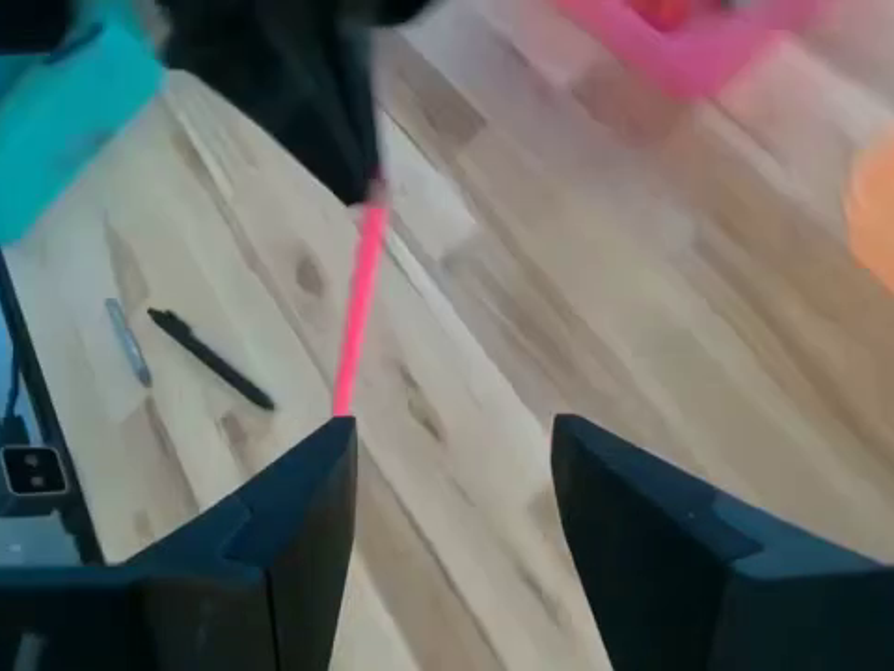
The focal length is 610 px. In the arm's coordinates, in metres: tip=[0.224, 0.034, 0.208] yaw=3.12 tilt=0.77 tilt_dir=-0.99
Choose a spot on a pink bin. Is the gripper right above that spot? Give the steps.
Pink bin: pixel (693, 56)
Spot straight below the gripper: (638, 474)
Error right in the picture ≈ 0.048 m
Error up in the picture ≈ 0.222 m
Picture right, in the arm's axes = (cos(yaw), sin(yaw)) = (cos(3.12), sin(3.12)) = (-1.000, 0.022)
Picture up, in the arm's axes = (-sin(yaw), cos(yaw)) = (-0.022, -1.000)
Move = error right × picture right + error up × picture up = 0.048 × (-1.000, 0.022) + 0.222 × (-0.022, -1.000) = (-0.053, -0.221) m
Goal = tip + move = (0.224, 0.034) + (-0.053, -0.221) = (0.171, -0.187) m
Distance to move = √((-0.053)² + (-0.221)²) = 0.227 m
Lined up (within 0.02 m)? 0.227 ≥ 0.02, so no
